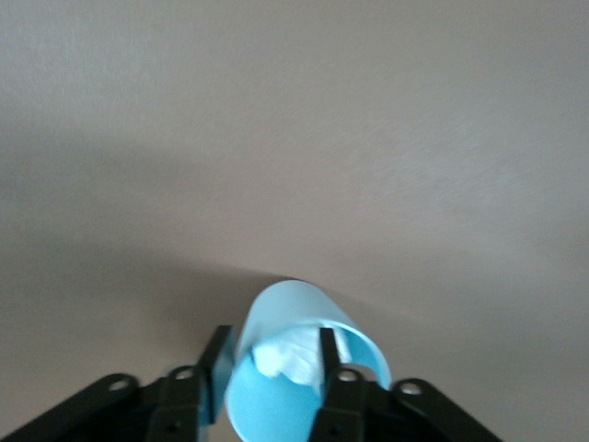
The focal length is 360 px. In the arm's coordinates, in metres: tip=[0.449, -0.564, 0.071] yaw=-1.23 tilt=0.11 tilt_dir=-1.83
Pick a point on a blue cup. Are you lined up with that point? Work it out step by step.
Blue cup: pixel (276, 405)
Where the gripper would land: (273, 335)
Gap right in the picture ≈ 0.000 m
Gap up in the picture ≈ -0.034 m
Picture right, in the arm's axes = (cos(yaw), sin(yaw)) = (cos(-1.23), sin(-1.23)) = (0.334, -0.942)
Picture up, in the arm's axes = (-sin(yaw), cos(yaw)) = (0.942, 0.334)
Move = gap right × picture right + gap up × picture up = 0.000 × (0.334, -0.942) + (-0.034) × (0.942, 0.334) = (-0.032, -0.011) m
Goal = tip + move = (0.449, -0.564) + (-0.032, -0.011) = (0.417, -0.575) m
Length of the move = √((-0.032)² + (-0.011)²) = 0.034 m
Lined up (within 0.02 m)? 0.034 ≥ 0.02, so no
